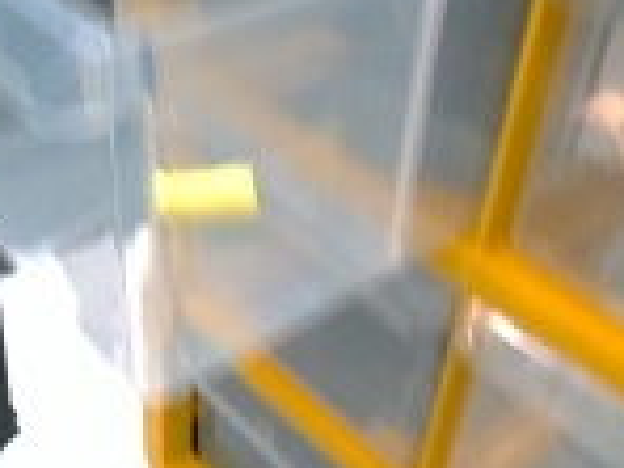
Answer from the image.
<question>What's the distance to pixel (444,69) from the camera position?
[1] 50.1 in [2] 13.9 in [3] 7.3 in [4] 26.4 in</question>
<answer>3</answer>
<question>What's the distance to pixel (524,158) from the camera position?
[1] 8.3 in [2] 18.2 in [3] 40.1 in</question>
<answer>1</answer>
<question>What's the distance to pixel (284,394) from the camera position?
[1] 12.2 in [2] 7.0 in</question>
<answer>1</answer>
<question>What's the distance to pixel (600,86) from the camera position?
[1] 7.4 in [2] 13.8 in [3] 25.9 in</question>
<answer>1</answer>
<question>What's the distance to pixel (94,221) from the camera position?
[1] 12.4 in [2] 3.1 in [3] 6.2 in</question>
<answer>3</answer>
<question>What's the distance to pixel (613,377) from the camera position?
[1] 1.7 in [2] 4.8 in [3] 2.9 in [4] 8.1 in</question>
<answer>4</answer>
